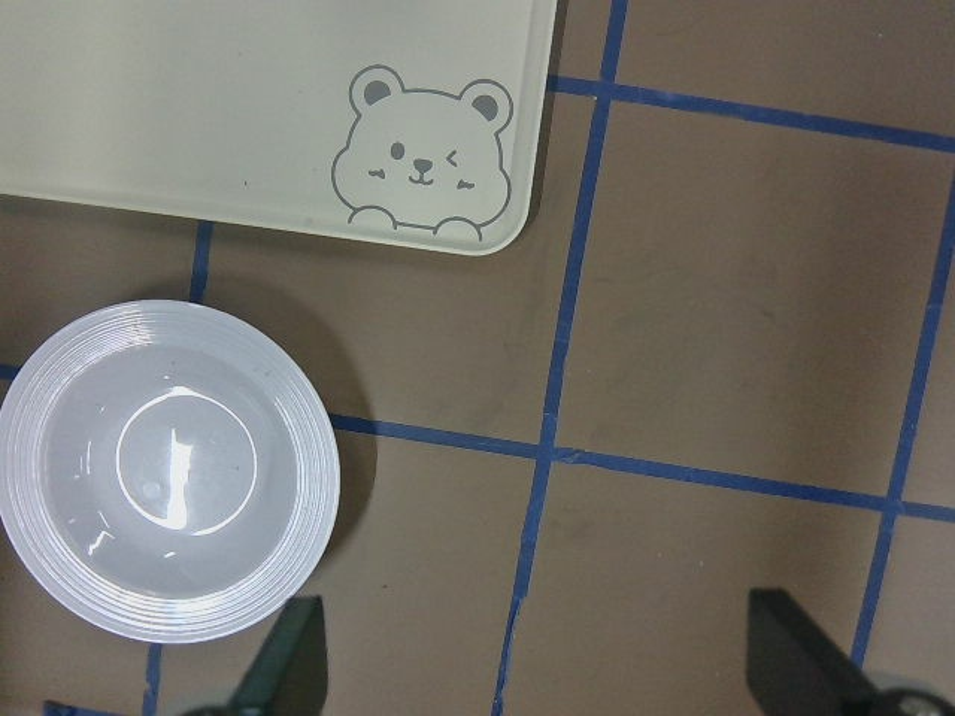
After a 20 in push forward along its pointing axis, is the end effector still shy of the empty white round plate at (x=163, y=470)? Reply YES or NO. NO
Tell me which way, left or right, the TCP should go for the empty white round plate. left
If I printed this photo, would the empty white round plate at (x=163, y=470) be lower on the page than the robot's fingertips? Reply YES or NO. NO
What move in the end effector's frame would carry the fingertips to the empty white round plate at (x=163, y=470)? 8.9 in left, 1.8 in down, 11.6 in forward
